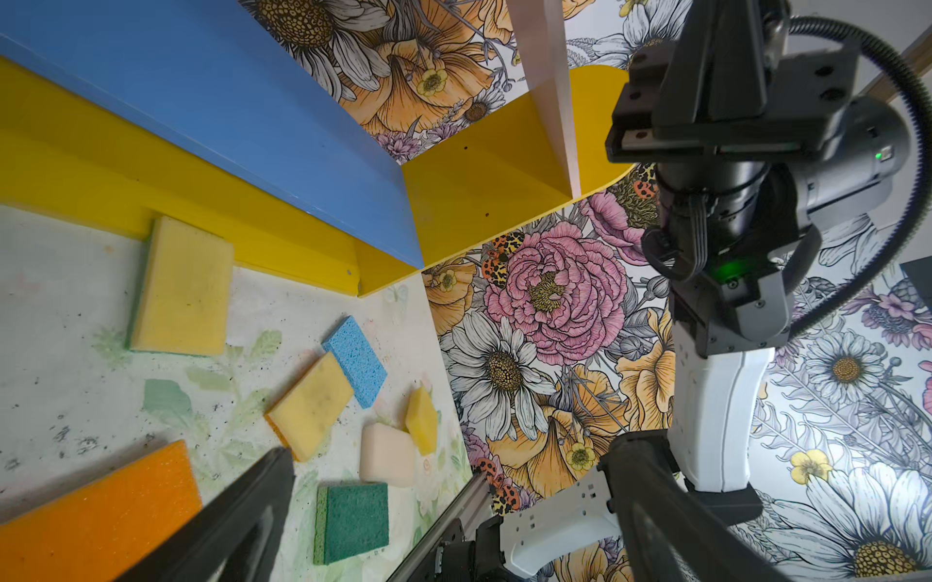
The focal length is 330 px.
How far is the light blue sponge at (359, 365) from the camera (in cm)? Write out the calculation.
Physical size ~ 12.1 cm
Edge pixels: (337, 329), (377, 395)
Apparent size = sqrt((377 - 337)**2 + (395 - 329)**2) = 77 px
Depth = focal length * physical size / apparent size = 330 * 12.1 / 77 = 51.9 cm
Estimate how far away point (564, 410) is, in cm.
80.6
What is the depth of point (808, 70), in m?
0.156
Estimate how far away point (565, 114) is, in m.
0.314
